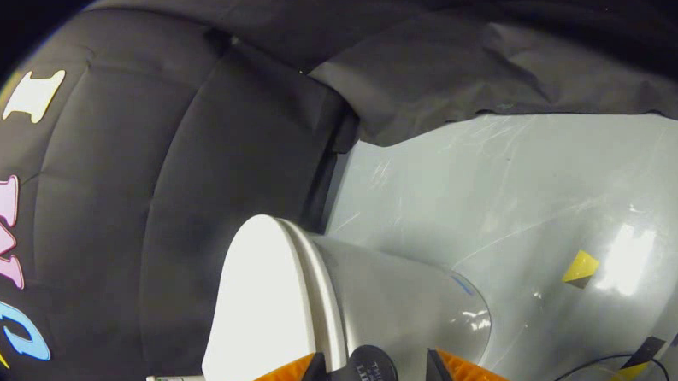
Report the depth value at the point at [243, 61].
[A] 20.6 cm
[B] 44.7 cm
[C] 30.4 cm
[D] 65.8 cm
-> D
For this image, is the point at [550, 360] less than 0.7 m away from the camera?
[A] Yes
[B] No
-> A
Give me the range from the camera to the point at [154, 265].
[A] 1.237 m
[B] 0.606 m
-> B
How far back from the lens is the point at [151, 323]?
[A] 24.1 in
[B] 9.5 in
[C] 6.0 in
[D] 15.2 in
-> A
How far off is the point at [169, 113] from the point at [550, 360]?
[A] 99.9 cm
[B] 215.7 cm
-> A
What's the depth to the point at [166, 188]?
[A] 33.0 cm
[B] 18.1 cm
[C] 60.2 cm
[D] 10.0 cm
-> C
